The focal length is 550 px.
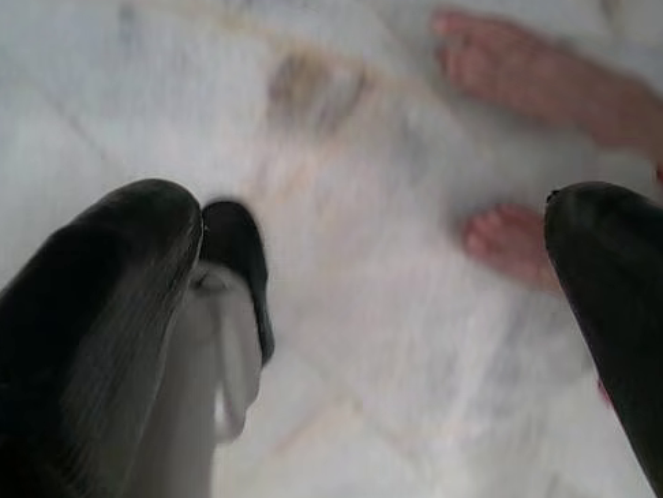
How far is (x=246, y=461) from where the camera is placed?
25.08 inches

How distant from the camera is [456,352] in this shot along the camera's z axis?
65.2 centimetres

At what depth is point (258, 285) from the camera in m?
0.587

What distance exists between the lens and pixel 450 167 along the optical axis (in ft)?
2.034

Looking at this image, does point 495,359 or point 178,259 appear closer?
point 178,259

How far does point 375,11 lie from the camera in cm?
59.6

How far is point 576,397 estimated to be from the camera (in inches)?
26.49

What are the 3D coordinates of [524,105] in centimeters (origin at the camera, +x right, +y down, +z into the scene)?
(18.6, -13.8, 52.7)

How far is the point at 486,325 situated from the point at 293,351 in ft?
0.750

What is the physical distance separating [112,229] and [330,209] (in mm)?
544

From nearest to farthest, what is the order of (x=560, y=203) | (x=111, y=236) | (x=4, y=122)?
(x=111, y=236), (x=560, y=203), (x=4, y=122)

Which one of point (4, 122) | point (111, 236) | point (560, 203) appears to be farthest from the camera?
point (4, 122)

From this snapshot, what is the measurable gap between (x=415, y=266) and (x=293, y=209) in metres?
0.152

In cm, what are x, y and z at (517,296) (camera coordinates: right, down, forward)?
(22.1, 5.6, 64.6)

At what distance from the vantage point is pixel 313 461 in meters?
0.644

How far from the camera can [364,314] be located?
0.634 metres

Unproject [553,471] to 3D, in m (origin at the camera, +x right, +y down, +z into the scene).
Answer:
(0.284, 0.285, 0.687)

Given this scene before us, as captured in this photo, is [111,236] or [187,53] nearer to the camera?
[111,236]

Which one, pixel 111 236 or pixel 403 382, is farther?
pixel 403 382

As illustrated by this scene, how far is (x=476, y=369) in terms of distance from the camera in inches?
25.91

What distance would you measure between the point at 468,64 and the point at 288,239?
0.260 metres

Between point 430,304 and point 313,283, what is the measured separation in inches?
5.46

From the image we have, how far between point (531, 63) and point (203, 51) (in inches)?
13.00
